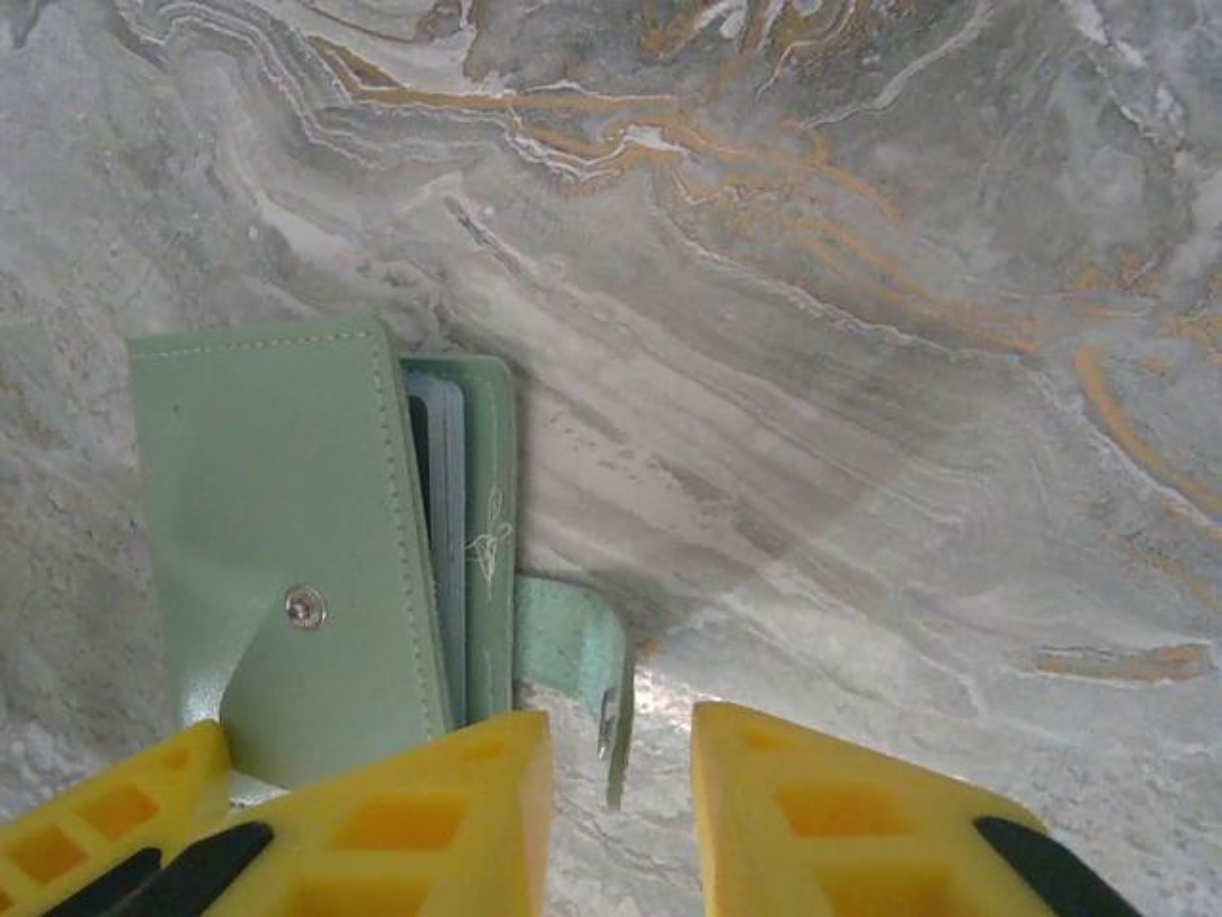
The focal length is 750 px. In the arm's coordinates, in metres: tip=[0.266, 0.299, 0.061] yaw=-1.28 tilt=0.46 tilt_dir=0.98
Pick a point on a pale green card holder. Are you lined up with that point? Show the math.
Pale green card holder: at (277, 453)
Going straight down, the gripper lands at: (695, 630)
Offset right in the picture ≈ -0.074 m
Offset up in the picture ≈ 0.034 m
Picture right, in the arm's axes = (cos(yaw), sin(yaw)) = (cos(-1.28), sin(-1.28)) = (0.287, -0.958)
Picture up, in the arm's axes = (-sin(yaw), cos(yaw)) = (0.958, 0.287)
Move = offset right × picture right + offset up × picture up = -0.074 × (0.287, -0.958) + 0.034 × (0.958, 0.287) = (0.011, 0.081) m
New position = tip + move = (0.266, 0.299) + (0.011, 0.081) = (0.277, 0.380) m
Distance to move = √(0.011² + 0.081²) = 0.082 m
Lined up (within 0.02 m)? 0.082 ≥ 0.02, so no
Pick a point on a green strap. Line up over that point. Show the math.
Green strap: at (569, 639)
Going straight down, the gripper lands at: (695, 630)
Offset right in the picture ≈ -0.024 m
Offset up in the picture ≈ -0.003 m
Picture right, in the arm's axes = (cos(yaw), sin(yaw)) = (cos(-1.28), sin(-1.28)) = (0.287, -0.958)
Picture up, in the arm's axes = (-sin(yaw), cos(yaw)) = (0.958, 0.287)
Move = offset right × picture right + offset up × picture up = -0.024 × (0.287, -0.958) + (-0.003) × (0.958, 0.287) = (-0.010, 0.022) m
New position = tip + move = (0.266, 0.299) + (-0.010, 0.022) = (0.256, 0.321) m
Distance to move = √((-0.010)² + 0.022²) = 0.024 m
Lined up before moving (within 0.02 m)? 0.024 ≥ 0.02, so no
